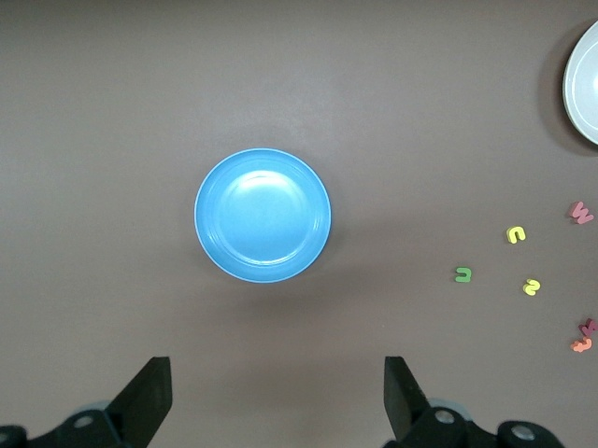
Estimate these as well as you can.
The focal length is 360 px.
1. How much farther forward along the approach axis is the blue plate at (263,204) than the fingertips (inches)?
15.2
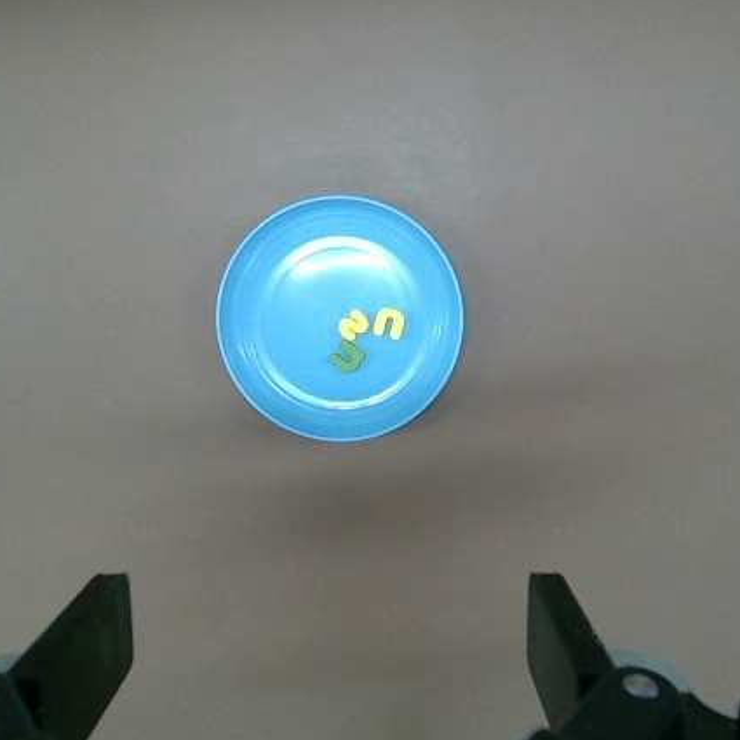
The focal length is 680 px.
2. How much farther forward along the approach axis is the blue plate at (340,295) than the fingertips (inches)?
15.8
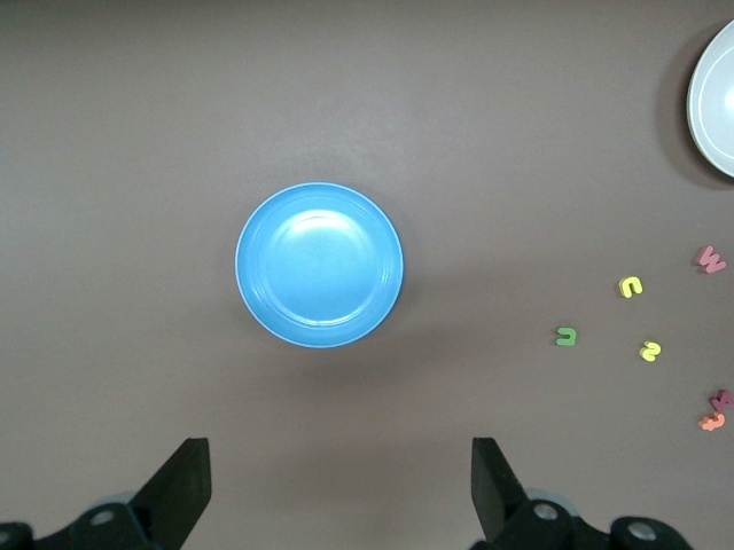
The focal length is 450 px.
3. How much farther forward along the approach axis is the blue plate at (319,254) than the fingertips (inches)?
15.2
